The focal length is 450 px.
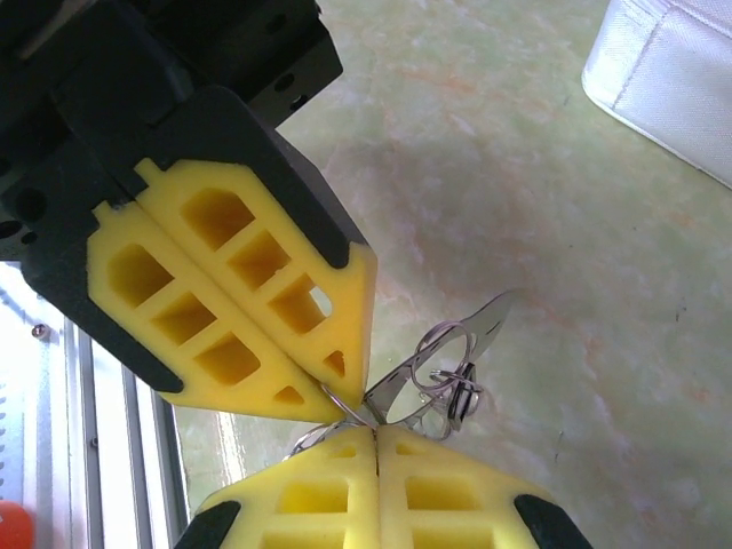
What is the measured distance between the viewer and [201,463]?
0.28 meters

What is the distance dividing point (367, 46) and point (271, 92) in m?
0.34

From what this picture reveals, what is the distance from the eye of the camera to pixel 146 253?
85 millimetres

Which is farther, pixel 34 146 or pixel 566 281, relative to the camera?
pixel 566 281

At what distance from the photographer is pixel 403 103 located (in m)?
0.38

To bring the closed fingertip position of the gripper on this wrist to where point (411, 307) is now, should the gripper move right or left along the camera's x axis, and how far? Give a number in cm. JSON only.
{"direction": "right", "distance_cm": 2.7}

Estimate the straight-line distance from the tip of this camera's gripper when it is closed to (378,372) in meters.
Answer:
0.20

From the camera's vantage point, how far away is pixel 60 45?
74 mm

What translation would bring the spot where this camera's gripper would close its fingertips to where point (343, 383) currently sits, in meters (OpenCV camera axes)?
(-0.007, -0.014, 0.002)

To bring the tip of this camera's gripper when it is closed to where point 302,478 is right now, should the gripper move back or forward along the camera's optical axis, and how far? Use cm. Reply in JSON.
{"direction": "back", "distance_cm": 2.1}

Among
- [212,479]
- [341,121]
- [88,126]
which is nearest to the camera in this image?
[88,126]

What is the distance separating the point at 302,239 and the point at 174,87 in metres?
0.03

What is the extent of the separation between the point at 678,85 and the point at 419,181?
7.27 inches

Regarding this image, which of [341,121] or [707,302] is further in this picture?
[341,121]

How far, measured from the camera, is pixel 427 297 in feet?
1.01

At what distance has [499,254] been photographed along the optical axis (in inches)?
12.45

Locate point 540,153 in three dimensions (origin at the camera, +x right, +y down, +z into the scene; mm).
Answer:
(134, -95, 348)

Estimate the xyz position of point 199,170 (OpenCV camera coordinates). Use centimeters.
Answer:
(-3.0, -1.8, 7.7)

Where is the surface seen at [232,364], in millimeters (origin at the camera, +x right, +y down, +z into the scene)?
(-29, 19, 96)

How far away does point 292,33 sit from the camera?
0.356 feet

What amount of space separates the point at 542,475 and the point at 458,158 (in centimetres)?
23.2

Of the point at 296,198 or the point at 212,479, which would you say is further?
the point at 212,479

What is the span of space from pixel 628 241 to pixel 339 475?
0.31m

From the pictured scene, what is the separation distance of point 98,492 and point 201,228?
0.28 m

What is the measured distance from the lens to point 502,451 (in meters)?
0.26

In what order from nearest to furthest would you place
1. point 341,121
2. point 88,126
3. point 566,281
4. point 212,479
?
point 88,126
point 212,479
point 566,281
point 341,121

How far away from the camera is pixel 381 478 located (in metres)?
0.07
